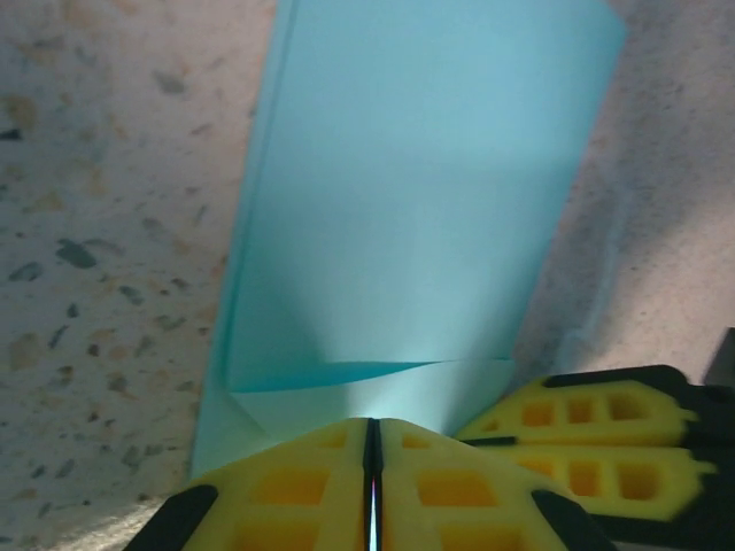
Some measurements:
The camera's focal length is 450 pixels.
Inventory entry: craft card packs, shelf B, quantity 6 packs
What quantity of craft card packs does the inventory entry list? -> 6 packs
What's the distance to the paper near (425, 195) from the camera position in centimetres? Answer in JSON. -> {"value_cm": 9.7}
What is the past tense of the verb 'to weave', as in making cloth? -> Wove
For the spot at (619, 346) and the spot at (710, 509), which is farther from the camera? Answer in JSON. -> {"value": "spot at (619, 346)"}
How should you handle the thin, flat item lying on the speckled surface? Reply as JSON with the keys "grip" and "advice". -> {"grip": "light pinch", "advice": "Take it gently by an edge and move slowly so it doesn't crease or tear."}
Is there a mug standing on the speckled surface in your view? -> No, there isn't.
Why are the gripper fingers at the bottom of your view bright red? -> They aren't red; the gripper fingers are yellow with black parts.
